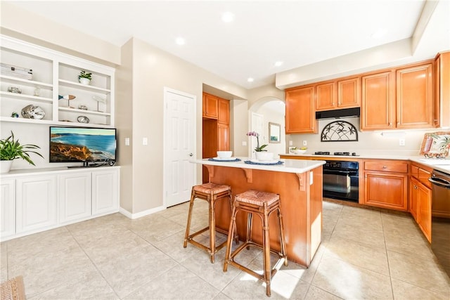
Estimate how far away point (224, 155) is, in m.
2.170
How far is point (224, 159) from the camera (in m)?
2.145
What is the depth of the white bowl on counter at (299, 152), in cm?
411.3
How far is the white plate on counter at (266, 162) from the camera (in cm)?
179.6
